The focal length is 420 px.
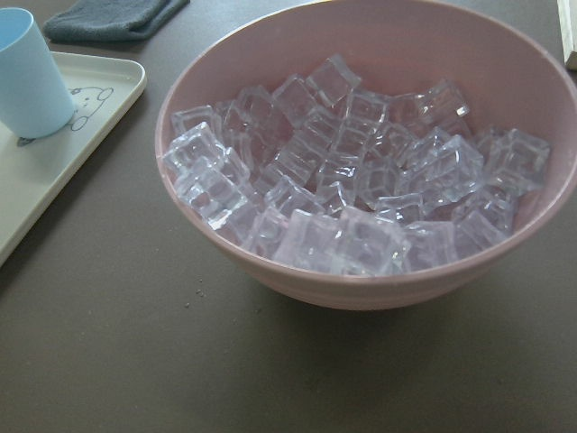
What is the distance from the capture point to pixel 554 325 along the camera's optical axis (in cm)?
21.8

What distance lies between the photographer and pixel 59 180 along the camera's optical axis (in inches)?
11.89

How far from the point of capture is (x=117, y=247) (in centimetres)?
27.7

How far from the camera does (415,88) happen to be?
25.6 cm

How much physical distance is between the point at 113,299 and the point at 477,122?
0.774 feet

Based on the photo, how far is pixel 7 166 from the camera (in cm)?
32.9

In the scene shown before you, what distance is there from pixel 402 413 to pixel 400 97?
0.575 ft

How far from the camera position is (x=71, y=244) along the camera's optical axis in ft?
0.929

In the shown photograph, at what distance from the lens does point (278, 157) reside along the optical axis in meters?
0.244

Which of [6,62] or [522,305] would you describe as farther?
[6,62]

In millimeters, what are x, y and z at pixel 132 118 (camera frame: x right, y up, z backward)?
(-132, 85, -355)

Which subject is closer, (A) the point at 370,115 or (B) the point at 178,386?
(B) the point at 178,386

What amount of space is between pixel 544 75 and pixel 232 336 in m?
0.202

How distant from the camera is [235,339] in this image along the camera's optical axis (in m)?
0.231

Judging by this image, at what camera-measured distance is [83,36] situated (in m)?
0.429

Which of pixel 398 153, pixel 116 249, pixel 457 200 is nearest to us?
pixel 457 200

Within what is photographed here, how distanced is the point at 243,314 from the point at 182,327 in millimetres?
36

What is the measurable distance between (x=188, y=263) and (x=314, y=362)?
0.099 m

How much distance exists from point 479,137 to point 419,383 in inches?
5.20

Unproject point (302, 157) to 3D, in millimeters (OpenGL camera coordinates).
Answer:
(8, 36, -247)

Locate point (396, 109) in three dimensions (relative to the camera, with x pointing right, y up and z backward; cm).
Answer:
(6.5, 6.7, -25.5)

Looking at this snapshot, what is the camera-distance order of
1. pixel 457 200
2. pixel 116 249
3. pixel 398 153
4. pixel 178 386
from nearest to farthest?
pixel 457 200 → pixel 178 386 → pixel 398 153 → pixel 116 249

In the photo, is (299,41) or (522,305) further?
(299,41)
